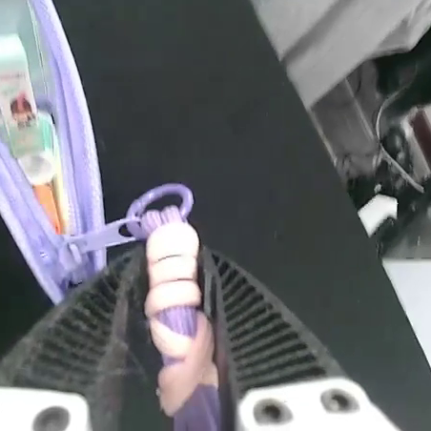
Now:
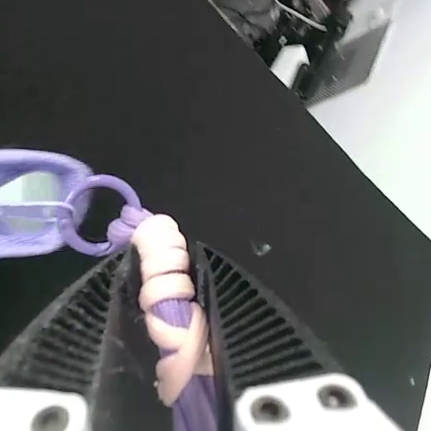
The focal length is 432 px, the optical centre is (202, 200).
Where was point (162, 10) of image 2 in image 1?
[298, 171]
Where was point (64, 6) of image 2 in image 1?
[224, 149]
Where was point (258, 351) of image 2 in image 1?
on the gripper
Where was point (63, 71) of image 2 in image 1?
[205, 201]
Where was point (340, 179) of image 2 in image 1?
[411, 369]
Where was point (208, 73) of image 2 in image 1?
[319, 234]
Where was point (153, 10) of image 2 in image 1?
[290, 169]
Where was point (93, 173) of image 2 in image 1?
hidden
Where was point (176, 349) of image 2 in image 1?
moved
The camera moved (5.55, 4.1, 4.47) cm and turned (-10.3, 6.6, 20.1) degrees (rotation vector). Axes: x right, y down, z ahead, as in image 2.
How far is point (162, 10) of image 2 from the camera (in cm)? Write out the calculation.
Match in image 1: (298, 171)
Lens distortion: small
Without the rotation = (298, 171) rotated by (10.3, -6.6, -20.1) degrees = (220, 70)
Disparity in y = 70 − 10 = 60 px
Pixels from centre = 70 − 200 = -130 px
Depth = (focal length × move down − pixels from centre × move ahead) ÷ disparity = (432 × 4.1 − (-130) × 4.47) ÷ 60 = (1771.2 − (-581.1)) ÷ 60 = 2352.3 ÷ 60 = 39.2 cm
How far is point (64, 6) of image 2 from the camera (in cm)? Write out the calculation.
Match in image 1: (224, 149)
Lens distortion: small
Without the rotation = (224, 149) rotated by (10.3, -6.6, -20.1) degrees = (141, 73)
Disparity in x = 141 − 64 = 77 px
Pixels from centre = 141 − 202 = -61 px
Depth = (focal length × move right − pixels from centre × move ahead) ÷ disparity = (432 × 5.55 − (-61) × 4.47) ÷ 77 = (2397.6 − (-272.67)) ÷ 77 = 2670.27 ÷ 77 = 34.7 cm
